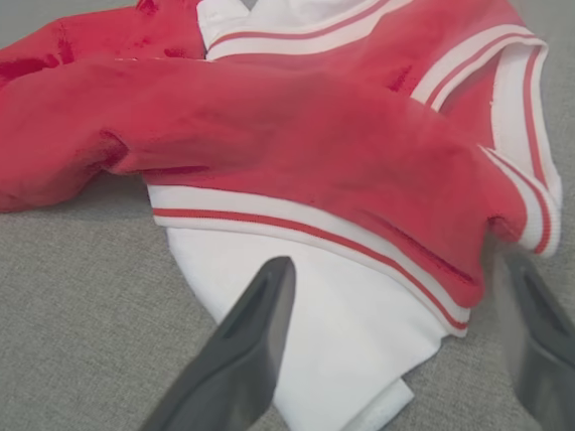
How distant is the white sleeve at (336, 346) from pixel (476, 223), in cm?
6.6 cm
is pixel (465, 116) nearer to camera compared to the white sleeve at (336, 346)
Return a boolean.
false
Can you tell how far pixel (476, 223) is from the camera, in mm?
133 mm
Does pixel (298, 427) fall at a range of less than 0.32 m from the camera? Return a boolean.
true
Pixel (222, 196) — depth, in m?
0.215 m
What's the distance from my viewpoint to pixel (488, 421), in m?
0.149 m
